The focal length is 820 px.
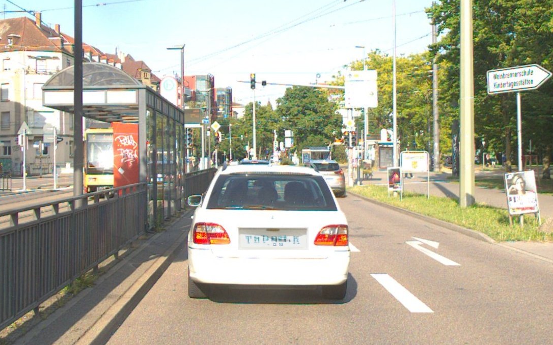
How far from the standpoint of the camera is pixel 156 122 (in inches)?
627

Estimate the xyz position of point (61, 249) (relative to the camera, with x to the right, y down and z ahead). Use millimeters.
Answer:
(-2124, 719, 8093)

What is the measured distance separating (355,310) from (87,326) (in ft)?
9.96

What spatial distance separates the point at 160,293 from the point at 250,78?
3576 centimetres

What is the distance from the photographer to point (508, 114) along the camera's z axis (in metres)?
40.7

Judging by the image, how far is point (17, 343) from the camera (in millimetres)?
6283

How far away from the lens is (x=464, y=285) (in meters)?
10.7

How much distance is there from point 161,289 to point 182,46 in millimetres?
15377

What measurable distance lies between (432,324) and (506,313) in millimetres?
1047

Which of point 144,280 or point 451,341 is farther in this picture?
point 144,280

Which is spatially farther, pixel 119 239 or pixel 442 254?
pixel 442 254

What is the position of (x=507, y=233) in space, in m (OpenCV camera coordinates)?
(4.76, 1.21, 17.07)

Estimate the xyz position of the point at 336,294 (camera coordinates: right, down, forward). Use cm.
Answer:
(66, 127, 902)

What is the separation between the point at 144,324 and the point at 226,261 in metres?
0.98

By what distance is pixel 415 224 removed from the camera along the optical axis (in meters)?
21.3

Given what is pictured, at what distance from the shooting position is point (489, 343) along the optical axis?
7234mm

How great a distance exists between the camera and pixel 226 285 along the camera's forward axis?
8.16 meters

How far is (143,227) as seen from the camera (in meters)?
14.1

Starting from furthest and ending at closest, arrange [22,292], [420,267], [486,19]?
[486,19] > [420,267] > [22,292]

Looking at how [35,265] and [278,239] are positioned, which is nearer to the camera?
[35,265]

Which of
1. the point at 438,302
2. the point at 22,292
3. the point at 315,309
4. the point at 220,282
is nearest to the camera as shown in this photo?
the point at 22,292

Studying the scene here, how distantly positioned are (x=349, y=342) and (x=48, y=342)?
273 centimetres

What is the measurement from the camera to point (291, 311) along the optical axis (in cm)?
852
